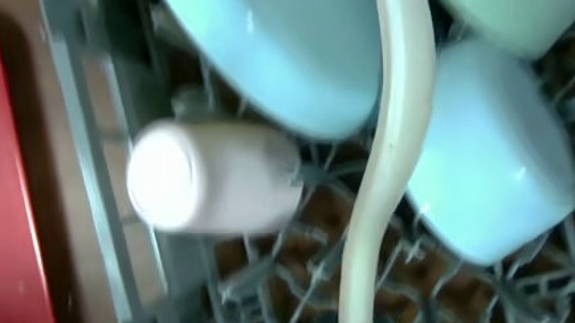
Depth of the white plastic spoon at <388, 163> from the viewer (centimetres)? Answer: Close to 8.0 cm.
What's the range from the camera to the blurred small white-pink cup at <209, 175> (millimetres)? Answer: Somewhere near 219 mm.
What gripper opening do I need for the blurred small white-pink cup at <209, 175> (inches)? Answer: 2.5 in, roughly.
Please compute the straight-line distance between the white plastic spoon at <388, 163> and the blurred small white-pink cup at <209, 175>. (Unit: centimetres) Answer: I get 16.0 cm.
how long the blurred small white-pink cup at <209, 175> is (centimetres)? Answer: Probably 10.1 cm.
